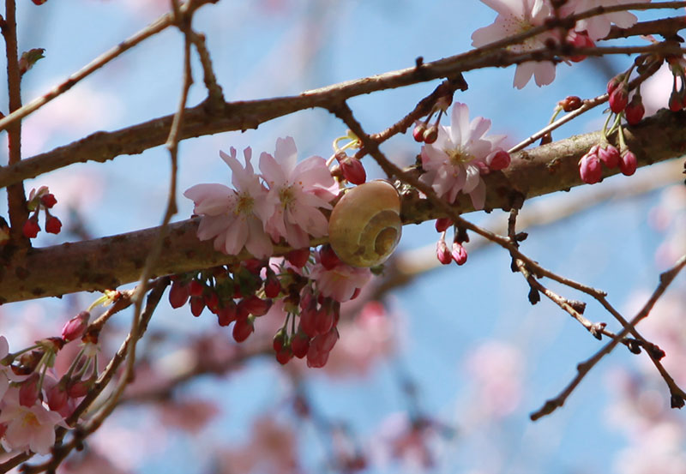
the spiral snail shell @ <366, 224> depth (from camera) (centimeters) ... 25.6
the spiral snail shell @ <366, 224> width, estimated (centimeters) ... 2.1
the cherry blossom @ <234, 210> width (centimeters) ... 2.4
